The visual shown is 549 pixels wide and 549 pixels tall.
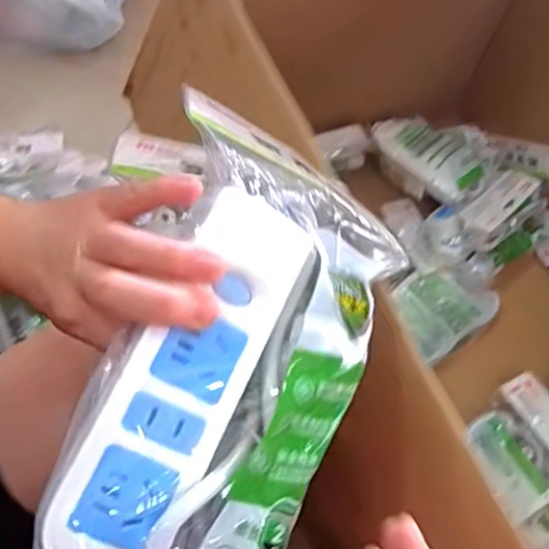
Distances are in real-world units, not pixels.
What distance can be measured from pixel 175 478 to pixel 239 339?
6.2cm

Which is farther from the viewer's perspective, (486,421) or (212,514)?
(486,421)

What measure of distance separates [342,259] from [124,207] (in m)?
0.113

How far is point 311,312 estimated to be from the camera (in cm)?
27.7

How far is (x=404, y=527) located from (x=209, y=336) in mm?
120

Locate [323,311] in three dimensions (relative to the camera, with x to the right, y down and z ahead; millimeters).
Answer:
(24, 17, 279)

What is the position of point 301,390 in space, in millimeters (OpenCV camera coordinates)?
(13, 52, 267)

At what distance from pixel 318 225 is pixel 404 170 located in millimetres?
633

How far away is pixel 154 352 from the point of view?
9.87 inches

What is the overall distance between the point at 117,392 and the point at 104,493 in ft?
0.127

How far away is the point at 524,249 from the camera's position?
868 millimetres

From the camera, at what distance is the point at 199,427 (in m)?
0.255

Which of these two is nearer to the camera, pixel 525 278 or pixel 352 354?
pixel 352 354

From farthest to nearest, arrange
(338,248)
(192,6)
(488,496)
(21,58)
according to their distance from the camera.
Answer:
(21,58) > (192,6) > (488,496) > (338,248)

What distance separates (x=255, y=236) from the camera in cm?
27.4

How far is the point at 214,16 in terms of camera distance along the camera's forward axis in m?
0.482

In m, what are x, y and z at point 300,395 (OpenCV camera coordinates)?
(0.013, 0.054, 0.267)

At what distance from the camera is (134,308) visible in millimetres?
245

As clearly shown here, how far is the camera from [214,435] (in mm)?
257

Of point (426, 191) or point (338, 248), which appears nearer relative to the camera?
point (338, 248)

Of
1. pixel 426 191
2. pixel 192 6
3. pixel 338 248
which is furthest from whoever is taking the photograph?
pixel 426 191

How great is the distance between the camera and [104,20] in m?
0.970
